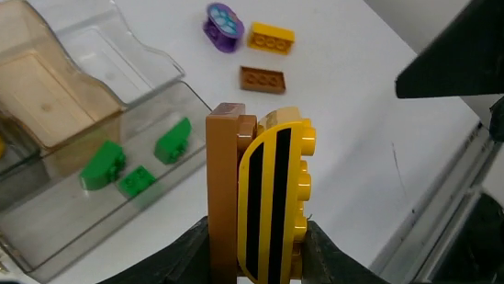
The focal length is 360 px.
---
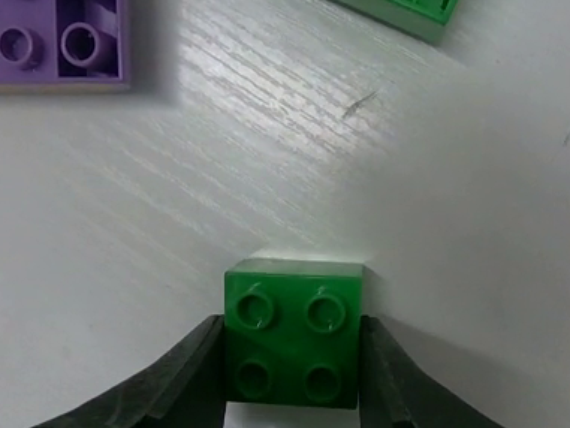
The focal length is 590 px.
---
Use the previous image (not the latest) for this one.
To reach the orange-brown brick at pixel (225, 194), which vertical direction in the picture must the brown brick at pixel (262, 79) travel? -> Down.
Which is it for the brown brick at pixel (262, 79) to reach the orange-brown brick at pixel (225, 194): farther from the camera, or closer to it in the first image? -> Closer.
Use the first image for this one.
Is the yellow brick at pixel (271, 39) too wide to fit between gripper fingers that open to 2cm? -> Yep.
